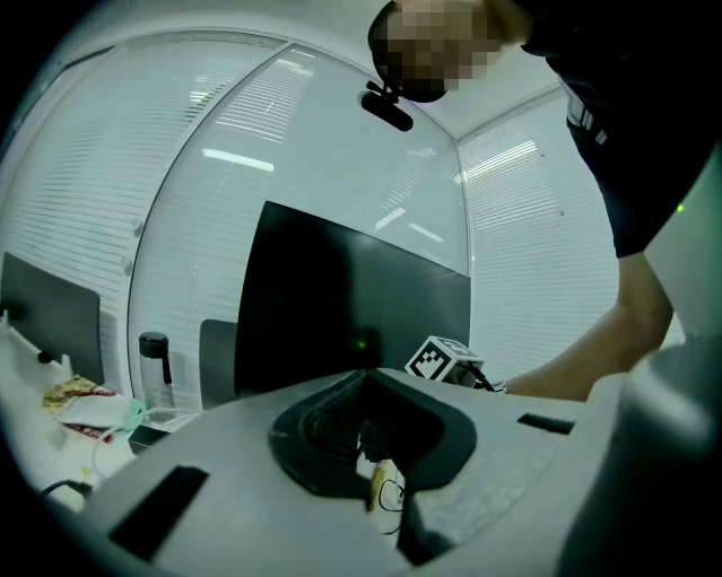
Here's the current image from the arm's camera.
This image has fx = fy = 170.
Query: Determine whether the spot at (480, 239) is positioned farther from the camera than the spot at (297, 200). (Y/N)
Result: Y.
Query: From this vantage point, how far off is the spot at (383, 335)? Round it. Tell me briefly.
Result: I'd estimate 34 centimetres.
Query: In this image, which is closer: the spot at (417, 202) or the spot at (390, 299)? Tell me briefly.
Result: The spot at (390, 299), by the look of it.
